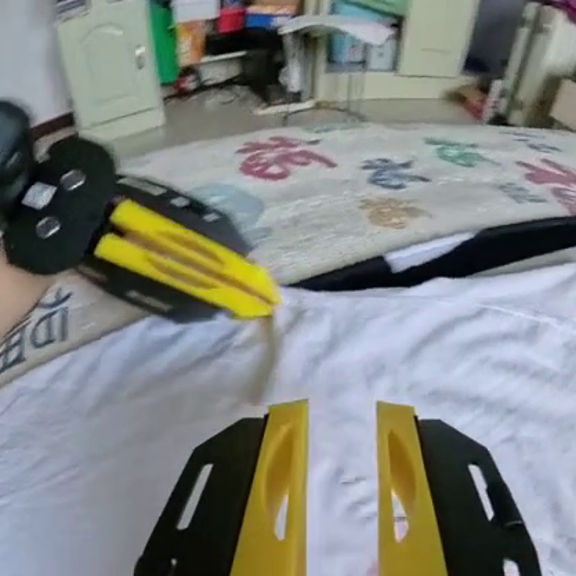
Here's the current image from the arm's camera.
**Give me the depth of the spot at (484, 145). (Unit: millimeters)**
737 mm

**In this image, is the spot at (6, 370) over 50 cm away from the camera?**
no

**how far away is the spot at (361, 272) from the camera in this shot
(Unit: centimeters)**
40.8 cm

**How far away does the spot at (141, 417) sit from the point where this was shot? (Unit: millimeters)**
283 mm

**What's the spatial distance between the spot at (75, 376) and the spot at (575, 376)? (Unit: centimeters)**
45.0 cm

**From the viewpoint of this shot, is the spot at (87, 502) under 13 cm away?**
no

